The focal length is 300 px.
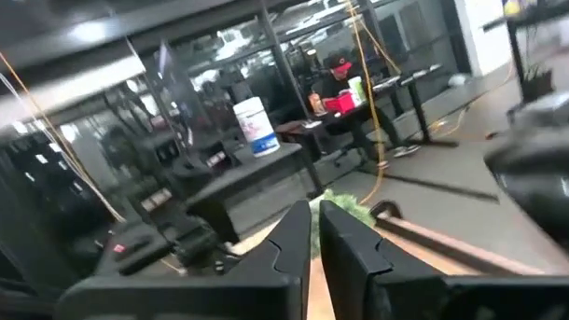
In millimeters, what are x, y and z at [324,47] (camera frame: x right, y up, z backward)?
(449, 1273, -3403)

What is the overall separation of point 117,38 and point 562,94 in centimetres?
391.8

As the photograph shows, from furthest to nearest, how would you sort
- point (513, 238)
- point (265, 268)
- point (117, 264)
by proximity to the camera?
point (513, 238)
point (117, 264)
point (265, 268)

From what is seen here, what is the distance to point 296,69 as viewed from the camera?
3.331m

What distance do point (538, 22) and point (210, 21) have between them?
276.9cm

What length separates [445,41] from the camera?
404.1 cm

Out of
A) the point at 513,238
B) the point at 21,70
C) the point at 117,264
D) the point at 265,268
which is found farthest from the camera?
the point at 21,70

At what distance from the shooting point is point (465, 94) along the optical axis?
3968 mm

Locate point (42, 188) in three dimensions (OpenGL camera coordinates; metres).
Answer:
(-2.103, -0.251, -2.642)

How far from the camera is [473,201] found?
2038 mm

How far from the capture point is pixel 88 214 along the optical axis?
9.127 ft

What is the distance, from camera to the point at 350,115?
8.475 ft

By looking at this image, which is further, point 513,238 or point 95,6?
point 95,6

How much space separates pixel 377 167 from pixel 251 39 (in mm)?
1868

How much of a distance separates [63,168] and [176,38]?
155.8 centimetres

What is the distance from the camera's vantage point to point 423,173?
264.3 centimetres

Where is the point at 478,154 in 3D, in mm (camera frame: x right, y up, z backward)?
(1679, 49, -2583)

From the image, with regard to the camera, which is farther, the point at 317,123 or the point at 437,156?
the point at 437,156

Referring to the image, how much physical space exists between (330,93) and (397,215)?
7.699 ft

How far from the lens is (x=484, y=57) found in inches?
160.27

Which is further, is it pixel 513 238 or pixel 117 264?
pixel 513 238

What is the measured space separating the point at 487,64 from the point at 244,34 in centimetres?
336.4

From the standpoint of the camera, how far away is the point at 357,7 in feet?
11.520
